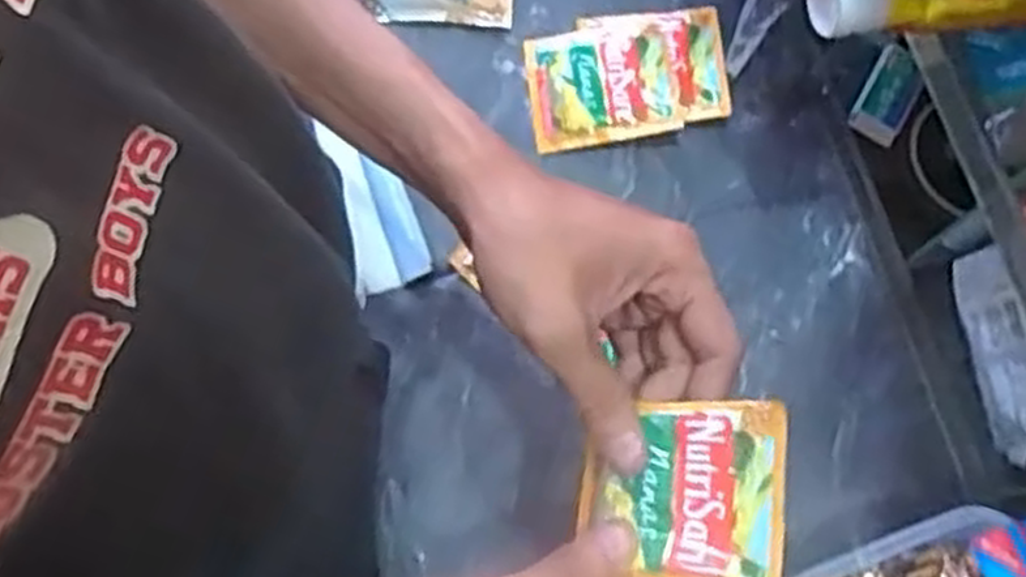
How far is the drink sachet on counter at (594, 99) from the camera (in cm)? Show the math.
Edges: (527, 99), (673, 72)
Real size ≈ 8.9 cm
Size in the image = sqrt((673 - 527)^2 + (99 - 72)^2) = 148 px
Focal length ≈ 1000 px
Distance = focal length * real size / size in the image = 1000 * 8.9 / 148 = 60.1 cm
